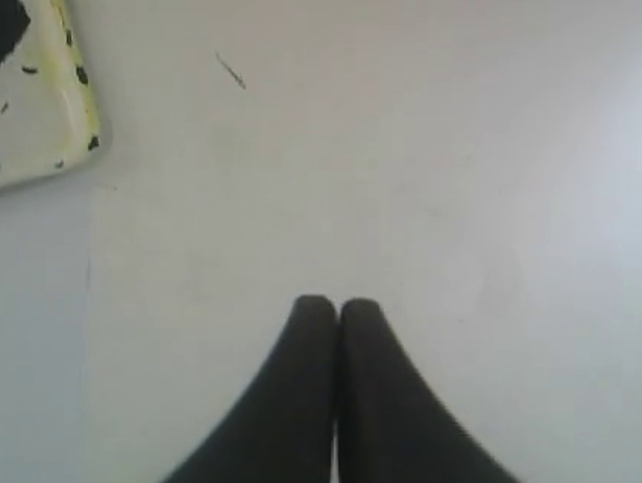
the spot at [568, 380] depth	459 mm
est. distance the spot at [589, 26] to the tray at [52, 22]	402 mm
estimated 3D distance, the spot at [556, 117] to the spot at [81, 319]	351 mm
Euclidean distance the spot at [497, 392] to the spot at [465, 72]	236 mm
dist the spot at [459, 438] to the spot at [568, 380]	405 mm
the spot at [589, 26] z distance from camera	576 mm
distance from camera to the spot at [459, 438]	82 mm
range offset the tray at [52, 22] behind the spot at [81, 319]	74 mm
